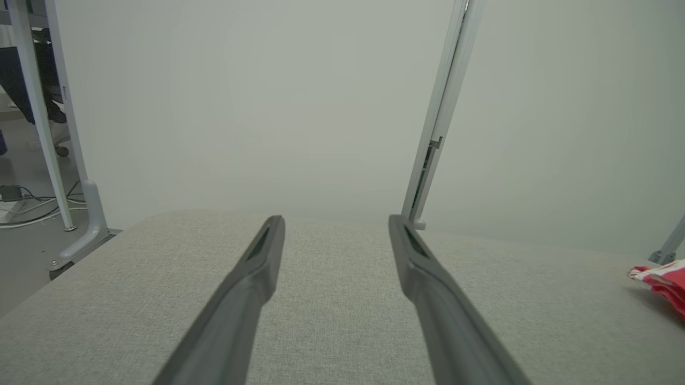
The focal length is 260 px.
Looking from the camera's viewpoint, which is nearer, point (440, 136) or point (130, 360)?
point (130, 360)

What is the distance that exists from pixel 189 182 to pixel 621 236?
1.436m

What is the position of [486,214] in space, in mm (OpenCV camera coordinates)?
(452, 33, 820)

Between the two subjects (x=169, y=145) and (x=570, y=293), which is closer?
(x=570, y=293)

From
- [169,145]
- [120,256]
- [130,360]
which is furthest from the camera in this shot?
[169,145]

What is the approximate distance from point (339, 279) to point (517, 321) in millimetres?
205

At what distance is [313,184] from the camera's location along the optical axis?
0.762 metres

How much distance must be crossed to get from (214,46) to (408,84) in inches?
19.34

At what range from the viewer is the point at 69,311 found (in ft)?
0.782

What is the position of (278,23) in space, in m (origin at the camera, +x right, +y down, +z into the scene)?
(-0.155, -0.434, 0.615)

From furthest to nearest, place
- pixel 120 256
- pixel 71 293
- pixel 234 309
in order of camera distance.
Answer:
pixel 120 256 → pixel 71 293 → pixel 234 309

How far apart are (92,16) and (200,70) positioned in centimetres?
26.4

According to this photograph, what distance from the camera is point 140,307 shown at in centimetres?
24.9

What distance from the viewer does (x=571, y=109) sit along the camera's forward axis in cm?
72.3

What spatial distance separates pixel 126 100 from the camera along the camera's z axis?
645 mm

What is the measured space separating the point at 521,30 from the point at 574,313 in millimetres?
701

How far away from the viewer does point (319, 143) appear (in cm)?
72.3

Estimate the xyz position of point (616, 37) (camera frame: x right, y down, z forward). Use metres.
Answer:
(0.747, -0.456, 0.661)

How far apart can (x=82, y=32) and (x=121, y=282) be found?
686mm

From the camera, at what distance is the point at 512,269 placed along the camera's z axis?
1.284 ft

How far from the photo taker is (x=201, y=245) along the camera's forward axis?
354 mm

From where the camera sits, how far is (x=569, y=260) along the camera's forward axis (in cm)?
46.0

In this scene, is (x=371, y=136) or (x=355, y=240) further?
(x=371, y=136)
